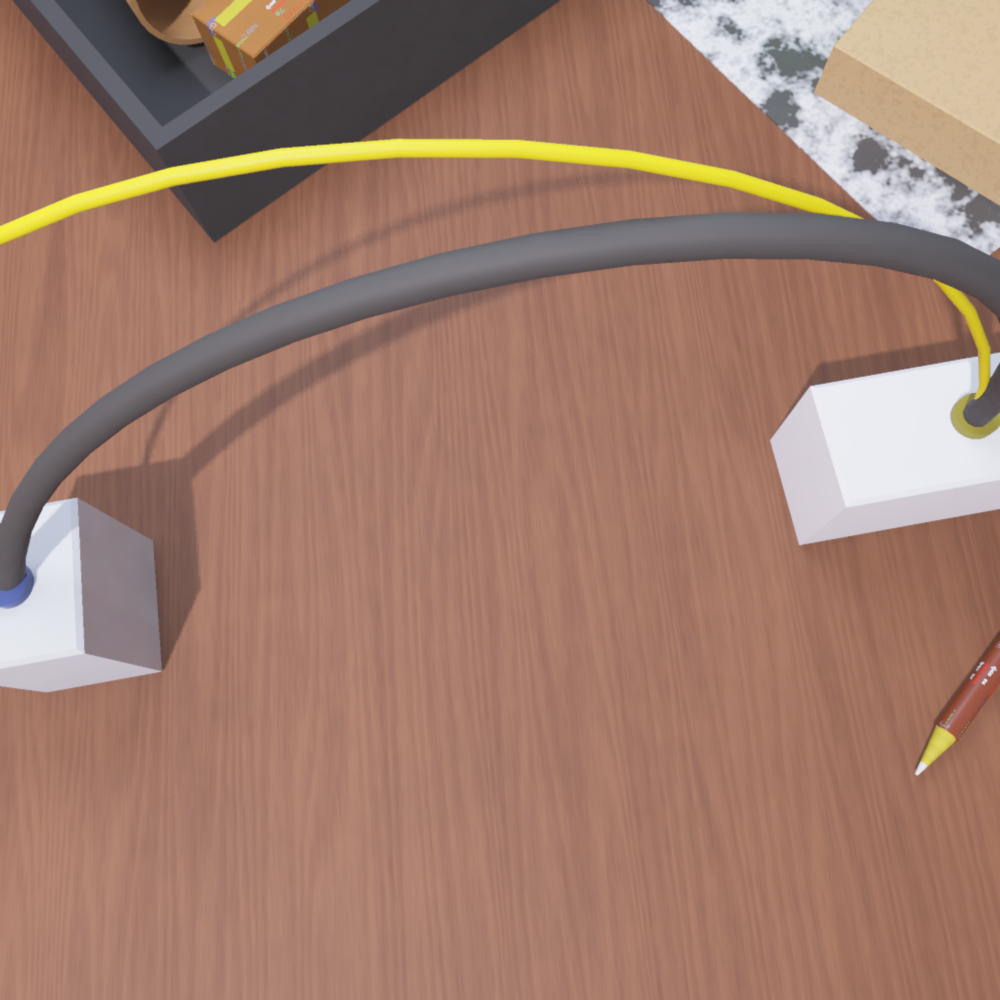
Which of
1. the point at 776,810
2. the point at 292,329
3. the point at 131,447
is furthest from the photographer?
the point at 131,447

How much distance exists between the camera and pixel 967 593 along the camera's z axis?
16.11 inches

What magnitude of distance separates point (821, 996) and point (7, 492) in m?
0.433

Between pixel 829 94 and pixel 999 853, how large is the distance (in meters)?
0.381

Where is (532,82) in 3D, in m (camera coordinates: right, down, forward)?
(0.018, -0.231, 0.495)

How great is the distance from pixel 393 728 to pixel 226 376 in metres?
0.195

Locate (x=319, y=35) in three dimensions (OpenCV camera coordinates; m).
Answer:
(-0.084, -0.215, 0.416)

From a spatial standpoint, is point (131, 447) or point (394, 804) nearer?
point (394, 804)

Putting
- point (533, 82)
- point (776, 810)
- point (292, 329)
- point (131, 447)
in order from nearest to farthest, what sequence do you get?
1. point (292, 329)
2. point (776, 810)
3. point (131, 447)
4. point (533, 82)

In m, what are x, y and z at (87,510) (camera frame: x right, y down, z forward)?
(-0.168, 0.004, 0.364)

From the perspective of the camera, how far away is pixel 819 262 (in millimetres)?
458

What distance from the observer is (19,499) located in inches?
11.78

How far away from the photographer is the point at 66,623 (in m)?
0.342

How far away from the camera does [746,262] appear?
460 millimetres

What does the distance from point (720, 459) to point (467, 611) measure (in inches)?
5.57

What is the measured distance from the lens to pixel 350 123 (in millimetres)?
472

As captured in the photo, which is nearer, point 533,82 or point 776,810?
point 776,810

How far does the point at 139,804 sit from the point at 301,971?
10.1 cm

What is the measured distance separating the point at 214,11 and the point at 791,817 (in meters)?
0.484

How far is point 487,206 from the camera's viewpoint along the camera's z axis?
47.5 centimetres

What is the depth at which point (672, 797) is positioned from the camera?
0.390 meters

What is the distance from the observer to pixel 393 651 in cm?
41.2
